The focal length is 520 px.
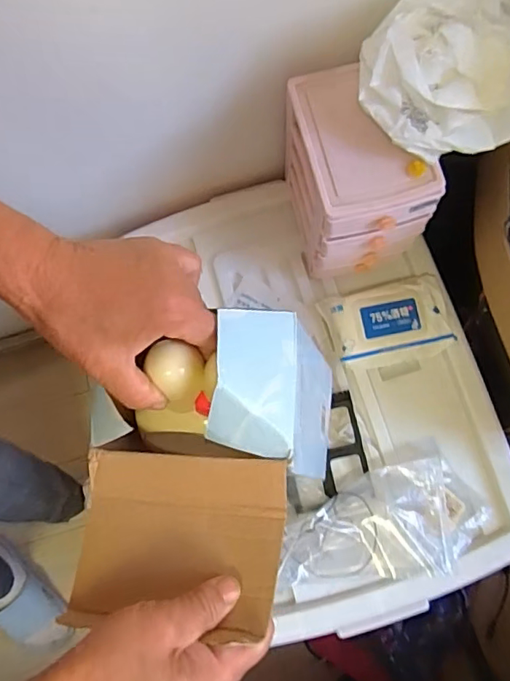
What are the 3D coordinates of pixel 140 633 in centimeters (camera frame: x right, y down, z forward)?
(-5.8, 15.0, 26.8)

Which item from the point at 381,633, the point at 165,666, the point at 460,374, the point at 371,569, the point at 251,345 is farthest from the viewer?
the point at 381,633

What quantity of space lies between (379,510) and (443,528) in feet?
0.293

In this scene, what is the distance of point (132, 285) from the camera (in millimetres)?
304

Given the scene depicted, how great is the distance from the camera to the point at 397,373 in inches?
27.94

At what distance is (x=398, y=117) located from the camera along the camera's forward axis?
20.13 inches

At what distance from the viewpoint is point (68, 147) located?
65.5 centimetres

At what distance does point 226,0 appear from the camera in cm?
54.8

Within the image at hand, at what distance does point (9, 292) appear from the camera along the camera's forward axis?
297 millimetres

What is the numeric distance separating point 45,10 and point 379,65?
0.327 m

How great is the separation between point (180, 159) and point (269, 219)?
0.522 ft

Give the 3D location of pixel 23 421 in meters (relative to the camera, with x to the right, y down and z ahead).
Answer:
(-0.484, 0.171, 1.122)

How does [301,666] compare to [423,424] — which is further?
[301,666]

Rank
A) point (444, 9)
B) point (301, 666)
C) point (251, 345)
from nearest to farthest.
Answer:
point (251, 345) < point (444, 9) < point (301, 666)

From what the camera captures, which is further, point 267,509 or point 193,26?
point 193,26

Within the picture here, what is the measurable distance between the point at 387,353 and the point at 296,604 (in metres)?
0.341

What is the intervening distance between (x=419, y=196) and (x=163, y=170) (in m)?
0.348

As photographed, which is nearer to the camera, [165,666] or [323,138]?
[165,666]

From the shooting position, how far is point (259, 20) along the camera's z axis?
56.9cm

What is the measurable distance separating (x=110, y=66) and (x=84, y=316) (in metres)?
0.402

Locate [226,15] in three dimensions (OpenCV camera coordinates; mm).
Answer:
(-29, -345, 562)

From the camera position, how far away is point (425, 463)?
0.654 m

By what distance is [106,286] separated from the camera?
0.993 ft
